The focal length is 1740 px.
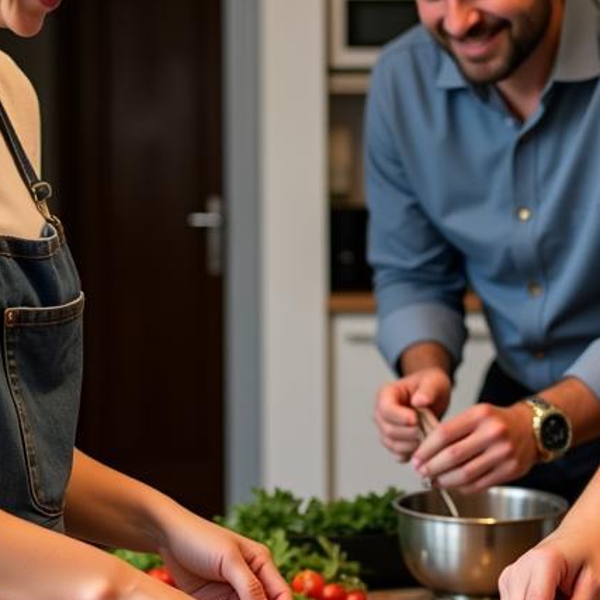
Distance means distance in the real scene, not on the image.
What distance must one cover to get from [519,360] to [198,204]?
4868 millimetres

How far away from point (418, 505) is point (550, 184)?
75cm

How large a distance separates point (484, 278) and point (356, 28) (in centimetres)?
252

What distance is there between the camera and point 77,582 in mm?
1303

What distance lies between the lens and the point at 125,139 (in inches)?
292

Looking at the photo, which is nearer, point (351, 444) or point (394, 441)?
point (394, 441)

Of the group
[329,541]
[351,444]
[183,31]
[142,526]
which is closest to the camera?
[142,526]

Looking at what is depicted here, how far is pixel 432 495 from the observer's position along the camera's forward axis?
209cm

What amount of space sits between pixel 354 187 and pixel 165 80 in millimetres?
1985

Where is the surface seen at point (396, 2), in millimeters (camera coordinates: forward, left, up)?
(5133, -286, 878)

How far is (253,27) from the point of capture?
5203 millimetres

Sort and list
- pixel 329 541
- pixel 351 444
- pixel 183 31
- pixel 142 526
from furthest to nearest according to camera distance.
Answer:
1. pixel 183 31
2. pixel 351 444
3. pixel 329 541
4. pixel 142 526

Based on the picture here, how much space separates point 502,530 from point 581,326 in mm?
821

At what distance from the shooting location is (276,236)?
5.16 meters

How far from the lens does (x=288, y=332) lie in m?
5.16

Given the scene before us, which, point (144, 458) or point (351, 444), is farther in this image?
point (144, 458)

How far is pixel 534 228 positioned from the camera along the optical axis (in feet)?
8.72

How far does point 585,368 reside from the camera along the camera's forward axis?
2.36m

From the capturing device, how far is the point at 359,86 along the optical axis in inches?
205

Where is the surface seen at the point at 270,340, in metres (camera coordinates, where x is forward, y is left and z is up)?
(5.16, 0.09, -0.12)

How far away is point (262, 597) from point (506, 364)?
1224mm

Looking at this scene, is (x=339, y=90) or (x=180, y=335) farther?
(x=180, y=335)

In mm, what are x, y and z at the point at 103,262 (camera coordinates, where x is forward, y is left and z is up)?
(7488, 832, 161)
